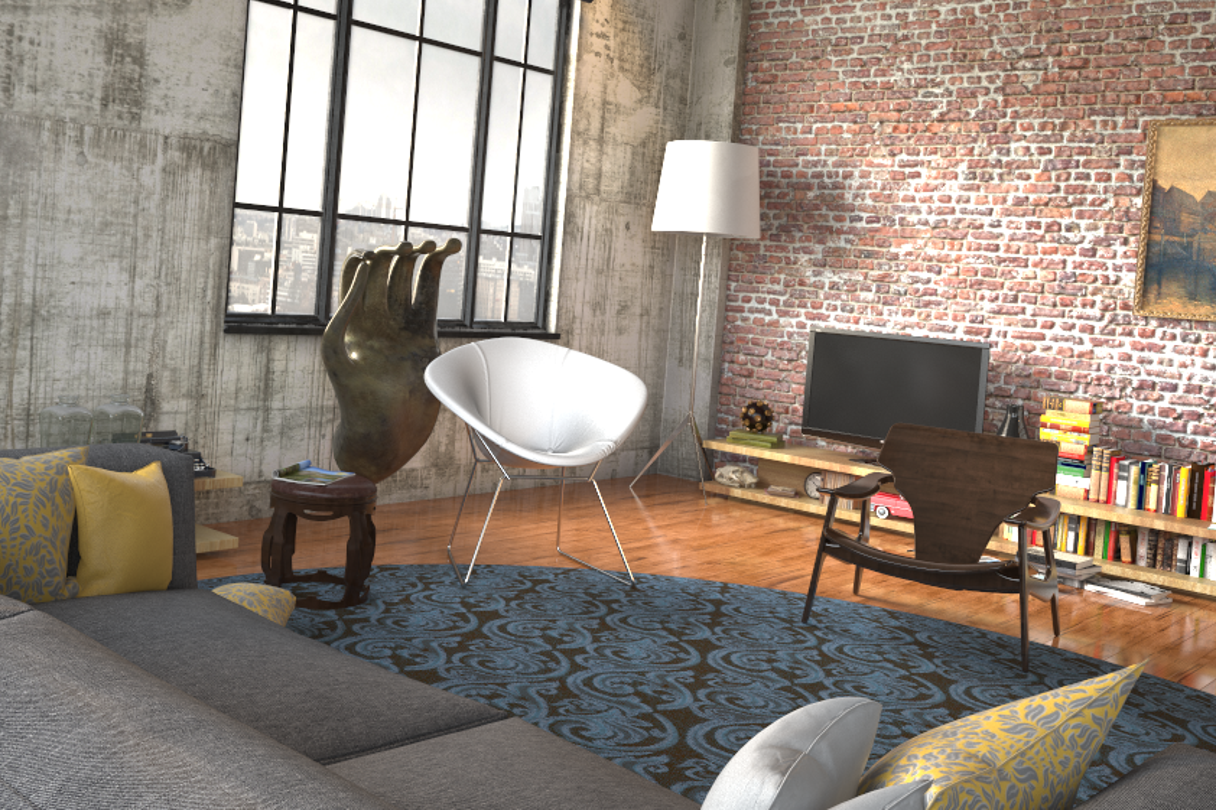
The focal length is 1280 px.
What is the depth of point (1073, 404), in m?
6.996
